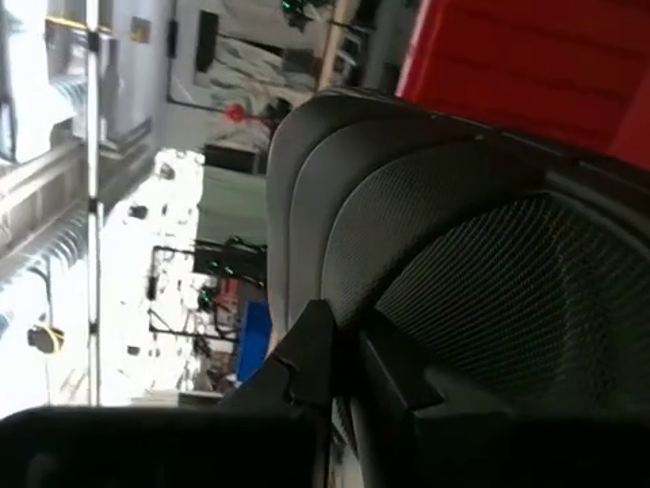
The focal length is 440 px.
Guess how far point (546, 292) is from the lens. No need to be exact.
10 cm
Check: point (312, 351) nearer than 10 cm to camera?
yes
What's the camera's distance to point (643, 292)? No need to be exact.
9 cm
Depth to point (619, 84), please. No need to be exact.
37 cm
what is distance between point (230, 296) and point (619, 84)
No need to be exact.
348 cm
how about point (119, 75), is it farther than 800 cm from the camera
no
